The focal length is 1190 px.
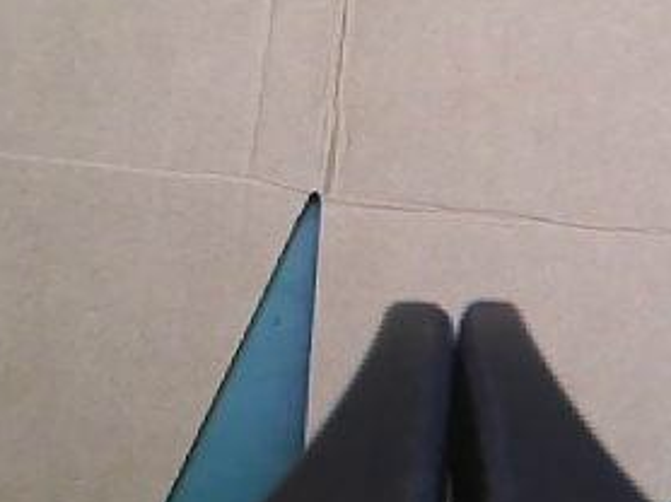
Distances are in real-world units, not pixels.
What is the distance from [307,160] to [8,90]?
6.8cm

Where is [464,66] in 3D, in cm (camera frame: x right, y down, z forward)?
(3.0, -4.3, 27.7)

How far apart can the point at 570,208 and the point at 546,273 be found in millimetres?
16

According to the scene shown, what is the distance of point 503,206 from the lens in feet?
0.889

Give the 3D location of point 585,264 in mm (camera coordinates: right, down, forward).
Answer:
(56, 3, 269)

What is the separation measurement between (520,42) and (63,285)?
0.117m

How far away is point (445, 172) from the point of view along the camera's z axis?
272 mm

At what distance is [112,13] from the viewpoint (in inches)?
10.87

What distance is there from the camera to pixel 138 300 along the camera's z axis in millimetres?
264

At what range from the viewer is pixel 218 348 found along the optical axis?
0.262 meters

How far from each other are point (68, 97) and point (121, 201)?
0.027m

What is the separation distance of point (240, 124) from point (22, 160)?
4.7cm

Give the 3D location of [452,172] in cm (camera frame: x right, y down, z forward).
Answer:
(2.7, -1.8, 27.2)

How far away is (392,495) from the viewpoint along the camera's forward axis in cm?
8.6

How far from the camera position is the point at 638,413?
263 mm

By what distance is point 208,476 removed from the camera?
0.844 ft

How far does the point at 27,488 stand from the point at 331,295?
0.071 metres

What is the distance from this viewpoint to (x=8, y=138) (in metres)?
0.269
